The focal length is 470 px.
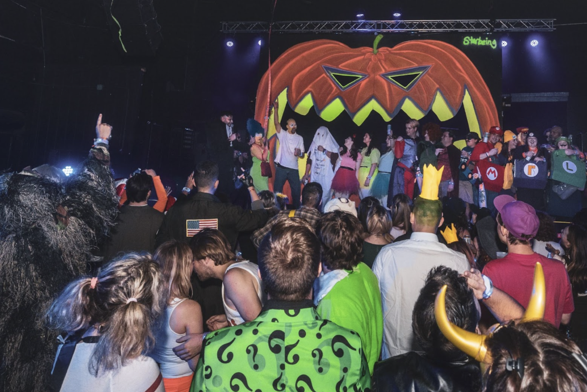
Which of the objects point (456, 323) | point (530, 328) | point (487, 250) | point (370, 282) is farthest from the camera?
point (487, 250)

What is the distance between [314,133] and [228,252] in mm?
6846

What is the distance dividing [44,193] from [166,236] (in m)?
1.68

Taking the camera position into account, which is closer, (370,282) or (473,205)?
(370,282)

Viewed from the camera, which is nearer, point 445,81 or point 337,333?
point 337,333

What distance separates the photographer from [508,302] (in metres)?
1.85

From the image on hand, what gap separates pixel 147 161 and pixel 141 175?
16.0 ft

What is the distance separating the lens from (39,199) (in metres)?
1.92

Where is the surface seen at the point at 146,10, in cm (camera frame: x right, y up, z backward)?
(-237, 297, -747)

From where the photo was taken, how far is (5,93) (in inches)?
282

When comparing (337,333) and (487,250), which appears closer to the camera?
(337,333)

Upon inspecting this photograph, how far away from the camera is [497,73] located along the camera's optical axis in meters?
8.61

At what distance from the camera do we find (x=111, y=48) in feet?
28.1

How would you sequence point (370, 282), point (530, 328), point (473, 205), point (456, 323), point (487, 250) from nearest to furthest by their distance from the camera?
point (530, 328), point (456, 323), point (370, 282), point (487, 250), point (473, 205)

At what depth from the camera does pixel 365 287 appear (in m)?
2.17

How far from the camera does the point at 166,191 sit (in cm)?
484

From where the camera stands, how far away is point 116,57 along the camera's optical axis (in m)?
8.65

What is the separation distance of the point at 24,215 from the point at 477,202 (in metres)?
7.29

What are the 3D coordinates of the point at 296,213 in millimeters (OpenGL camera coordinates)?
(20, -129, -3461)

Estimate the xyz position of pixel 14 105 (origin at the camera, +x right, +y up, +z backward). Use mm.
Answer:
(-4458, 1442, -7430)

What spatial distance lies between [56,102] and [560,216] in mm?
8512

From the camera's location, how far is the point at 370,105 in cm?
923

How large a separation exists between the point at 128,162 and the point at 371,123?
4636 mm
